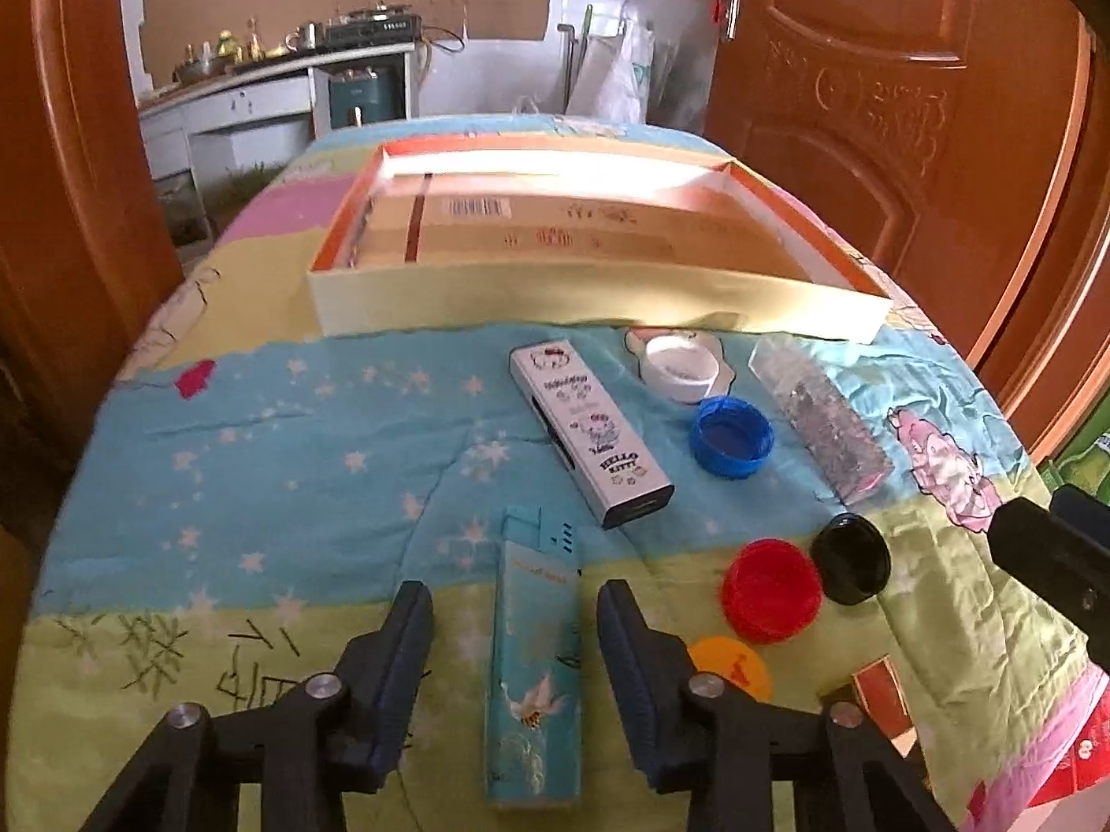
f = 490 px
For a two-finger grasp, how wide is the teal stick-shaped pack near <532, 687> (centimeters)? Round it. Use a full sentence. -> The physical width of the teal stick-shaped pack near <532, 687> comes out to 2 cm.
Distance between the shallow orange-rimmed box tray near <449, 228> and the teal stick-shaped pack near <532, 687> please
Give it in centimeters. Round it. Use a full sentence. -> The teal stick-shaped pack near <532, 687> lies at a distance from the shallow orange-rimmed box tray near <449, 228> of about 24 cm.
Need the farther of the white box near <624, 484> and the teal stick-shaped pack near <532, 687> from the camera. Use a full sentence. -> As for the white box near <624, 484> and the teal stick-shaped pack near <532, 687>, the farther away is the white box.
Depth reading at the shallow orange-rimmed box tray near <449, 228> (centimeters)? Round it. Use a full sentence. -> Looking through the camera, the shallow orange-rimmed box tray near <449, 228> is about 25 cm away.
